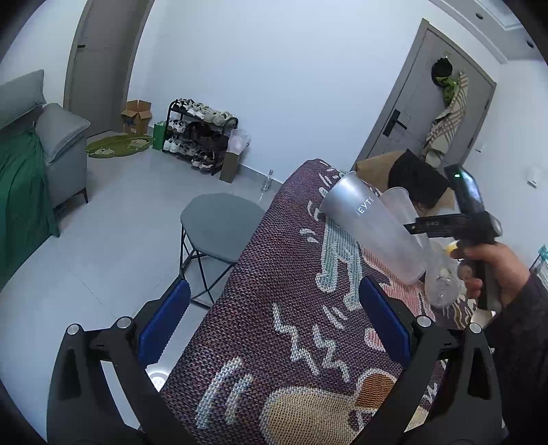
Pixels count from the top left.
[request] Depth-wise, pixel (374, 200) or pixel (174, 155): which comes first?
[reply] pixel (374, 200)
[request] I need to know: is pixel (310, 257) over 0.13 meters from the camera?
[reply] yep
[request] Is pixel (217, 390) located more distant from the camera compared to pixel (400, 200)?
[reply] nope
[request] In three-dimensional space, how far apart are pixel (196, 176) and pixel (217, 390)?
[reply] approx. 1.765 meters
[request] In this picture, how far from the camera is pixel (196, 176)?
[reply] approx. 1.680 meters
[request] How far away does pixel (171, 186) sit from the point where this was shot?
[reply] approx. 1.469 meters
